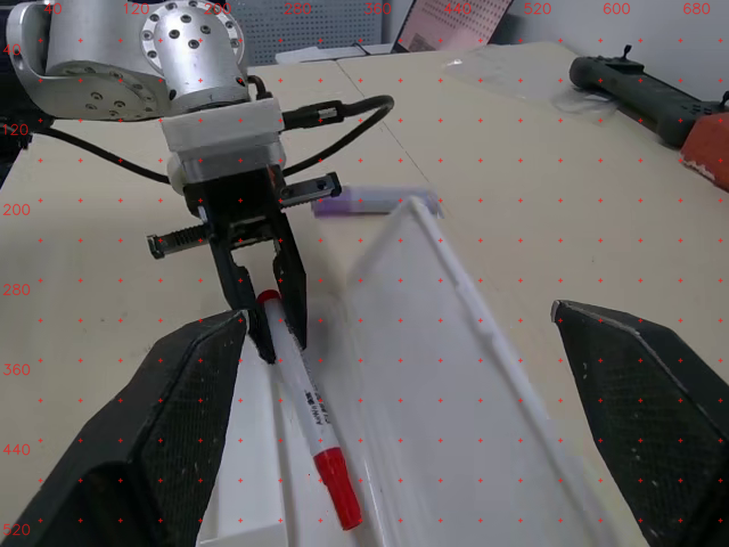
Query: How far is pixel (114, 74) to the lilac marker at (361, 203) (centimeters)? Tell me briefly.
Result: The distance separating pixel (114, 74) and the lilac marker at (361, 203) is roughly 21.1 cm.
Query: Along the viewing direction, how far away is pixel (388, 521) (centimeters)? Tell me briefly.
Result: From the viewpoint of this photo, pixel (388, 521) is 21.1 cm away.
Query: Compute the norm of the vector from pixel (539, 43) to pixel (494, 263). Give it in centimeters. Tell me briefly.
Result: The distance of pixel (539, 43) from pixel (494, 263) is about 59.2 cm.
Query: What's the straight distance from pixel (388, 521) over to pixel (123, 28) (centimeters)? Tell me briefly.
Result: A string stretched from pixel (388, 521) to pixel (123, 28) would measure 27.8 cm.
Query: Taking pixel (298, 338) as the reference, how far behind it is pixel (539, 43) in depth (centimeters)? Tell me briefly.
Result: Along the optical axis, pixel (539, 43) is offset behind pixel (298, 338) by 51.1 cm.
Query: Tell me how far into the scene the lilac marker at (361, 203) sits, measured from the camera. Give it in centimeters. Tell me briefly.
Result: From where the picture was taken, the lilac marker at (361, 203) is about 39.0 cm away.
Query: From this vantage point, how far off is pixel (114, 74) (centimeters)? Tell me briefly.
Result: Measured from the camera, pixel (114, 74) is 22.8 cm away.
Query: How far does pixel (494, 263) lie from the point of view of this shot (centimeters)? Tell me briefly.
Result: Pixel (494, 263) sits 35.2 cm from the camera.
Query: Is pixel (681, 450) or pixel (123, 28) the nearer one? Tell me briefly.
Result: Looking at pixel (681, 450) and pixel (123, 28), what sits nearer the lens is pixel (681, 450).
